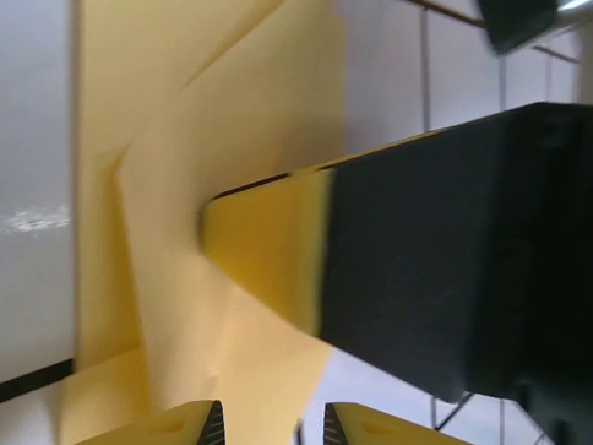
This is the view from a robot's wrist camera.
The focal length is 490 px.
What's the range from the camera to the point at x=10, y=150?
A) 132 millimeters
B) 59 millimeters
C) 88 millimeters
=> C
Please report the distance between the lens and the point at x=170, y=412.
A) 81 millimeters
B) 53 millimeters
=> A
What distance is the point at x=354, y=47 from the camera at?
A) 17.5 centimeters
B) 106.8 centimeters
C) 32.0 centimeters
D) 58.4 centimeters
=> A
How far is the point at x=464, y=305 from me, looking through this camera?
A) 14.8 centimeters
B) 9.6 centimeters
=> B
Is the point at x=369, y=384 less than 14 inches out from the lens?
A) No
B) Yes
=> B
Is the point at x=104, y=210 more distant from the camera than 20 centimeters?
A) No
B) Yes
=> A
